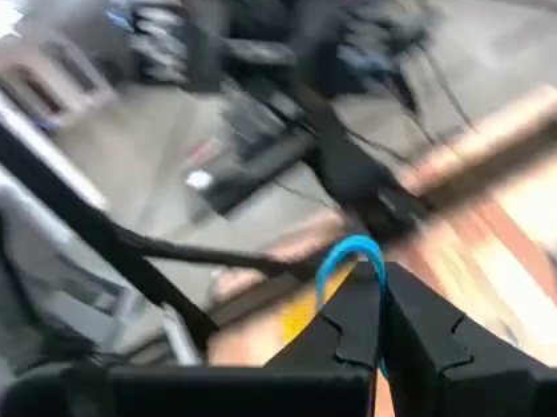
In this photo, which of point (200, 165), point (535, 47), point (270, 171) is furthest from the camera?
point (535, 47)

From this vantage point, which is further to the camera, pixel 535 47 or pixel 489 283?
pixel 535 47

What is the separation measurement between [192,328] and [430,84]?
2.69m

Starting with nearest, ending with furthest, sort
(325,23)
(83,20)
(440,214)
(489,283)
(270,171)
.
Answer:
(325,23), (489,283), (440,214), (270,171), (83,20)

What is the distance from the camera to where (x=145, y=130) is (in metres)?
4.96

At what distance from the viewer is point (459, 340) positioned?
2.44 inches

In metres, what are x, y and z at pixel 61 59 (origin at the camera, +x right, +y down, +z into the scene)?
(-2.179, -1.525, 4.691)

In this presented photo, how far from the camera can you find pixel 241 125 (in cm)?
125.0

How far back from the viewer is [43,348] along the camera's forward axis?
0.77m

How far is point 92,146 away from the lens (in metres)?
5.10

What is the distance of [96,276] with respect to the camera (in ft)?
5.86

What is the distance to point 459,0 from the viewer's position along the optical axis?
3733mm

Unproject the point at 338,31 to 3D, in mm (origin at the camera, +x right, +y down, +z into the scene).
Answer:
(43, -126, 302)

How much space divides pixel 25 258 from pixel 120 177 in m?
2.99

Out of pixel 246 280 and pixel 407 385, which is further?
pixel 246 280

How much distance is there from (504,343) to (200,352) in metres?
0.75

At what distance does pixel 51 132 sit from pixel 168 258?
16.339ft

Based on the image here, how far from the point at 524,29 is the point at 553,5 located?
0.32 meters

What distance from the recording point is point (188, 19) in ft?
0.96

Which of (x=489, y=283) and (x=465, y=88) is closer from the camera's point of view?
(x=489, y=283)

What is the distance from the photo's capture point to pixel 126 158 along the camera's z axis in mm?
4699

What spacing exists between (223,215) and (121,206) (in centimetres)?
340.1

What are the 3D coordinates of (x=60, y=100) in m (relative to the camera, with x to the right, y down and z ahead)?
(-2.218, -1.118, 4.754)
